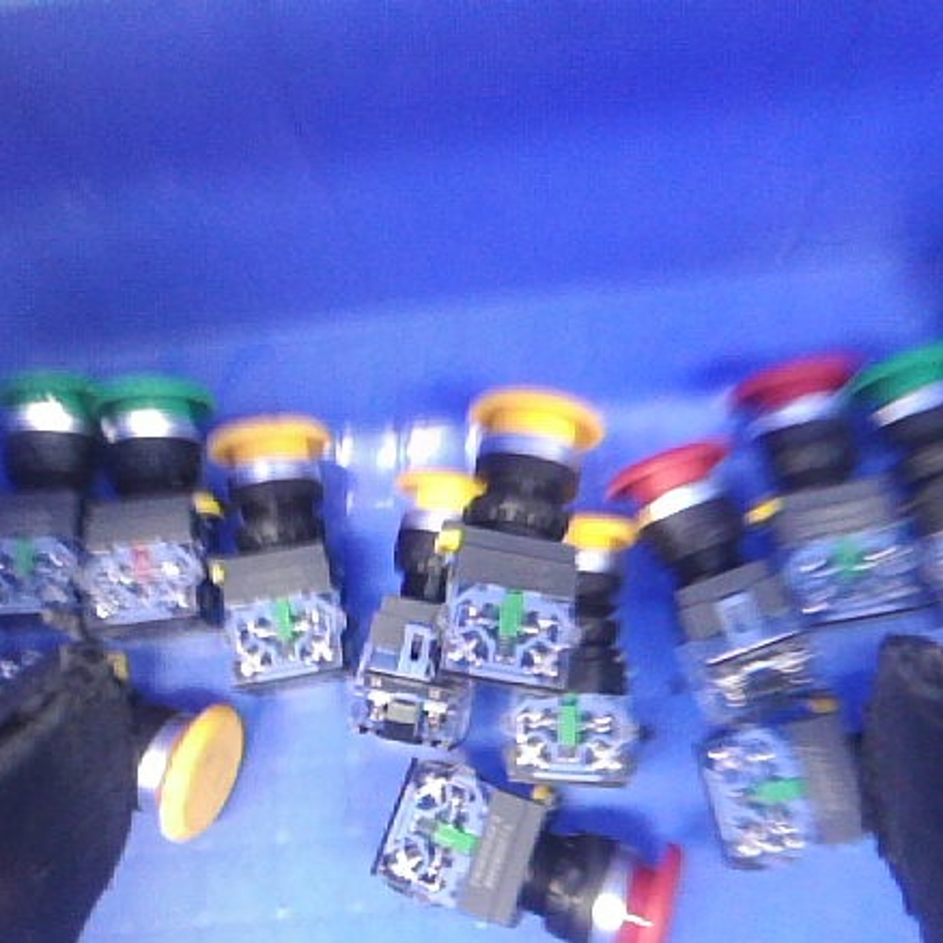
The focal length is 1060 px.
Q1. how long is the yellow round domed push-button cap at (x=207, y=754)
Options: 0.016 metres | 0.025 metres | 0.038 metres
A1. 0.038 metres

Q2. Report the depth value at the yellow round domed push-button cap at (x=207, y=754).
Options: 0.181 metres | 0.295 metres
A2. 0.295 metres

